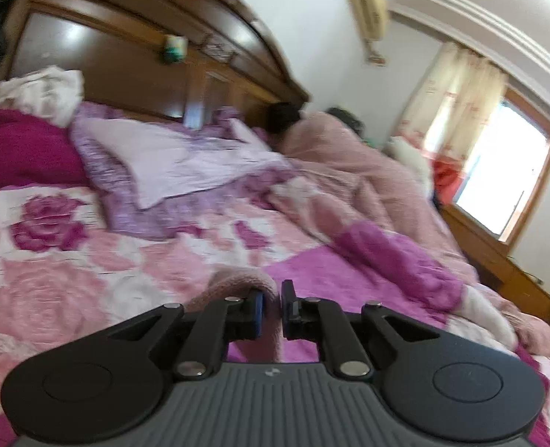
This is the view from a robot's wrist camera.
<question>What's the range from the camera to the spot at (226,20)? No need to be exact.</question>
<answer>From the lens, the spot at (226,20) is about 0.9 meters away.</answer>
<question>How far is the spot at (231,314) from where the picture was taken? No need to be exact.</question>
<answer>The spot at (231,314) is at a depth of 0.1 meters.</answer>
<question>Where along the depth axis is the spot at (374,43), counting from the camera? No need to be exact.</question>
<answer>In this image, the depth of the spot at (374,43) is roughly 2.3 meters.</answer>
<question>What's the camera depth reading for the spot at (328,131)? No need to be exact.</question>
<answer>The camera is separated from the spot at (328,131) by 1.2 meters.</answer>
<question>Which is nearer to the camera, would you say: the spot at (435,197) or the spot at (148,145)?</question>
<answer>Comparing the spot at (435,197) with the spot at (148,145), the nearer to the camera is the spot at (148,145).</answer>
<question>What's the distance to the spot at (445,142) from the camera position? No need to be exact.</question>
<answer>The range from the camera to the spot at (445,142) is 2.2 meters.</answer>
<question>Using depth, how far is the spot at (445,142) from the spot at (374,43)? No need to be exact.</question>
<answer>The estimated distance from the spot at (374,43) to the spot at (445,142) is 1.2 meters.</answer>
